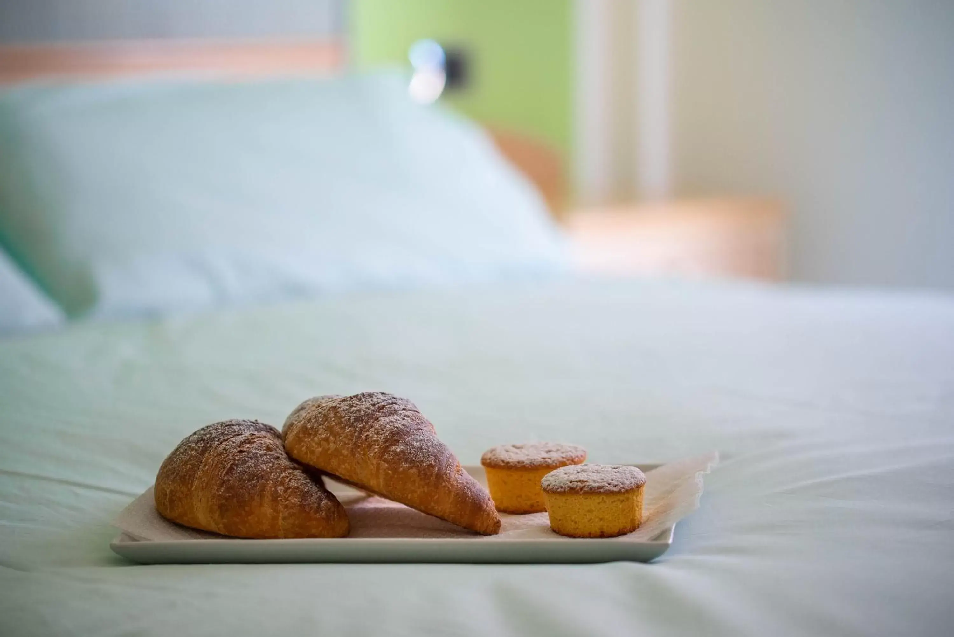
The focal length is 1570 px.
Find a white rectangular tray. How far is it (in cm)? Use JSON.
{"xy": [400, 541], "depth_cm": 85.4}
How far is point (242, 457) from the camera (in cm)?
89.0
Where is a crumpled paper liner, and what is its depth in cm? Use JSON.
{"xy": [413, 523], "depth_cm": 90.9}
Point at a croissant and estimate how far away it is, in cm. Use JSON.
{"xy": [387, 455], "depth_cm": 87.9}
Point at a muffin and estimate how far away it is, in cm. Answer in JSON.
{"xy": [525, 473], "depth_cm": 92.7}
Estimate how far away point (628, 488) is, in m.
0.86
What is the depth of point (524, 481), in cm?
92.9
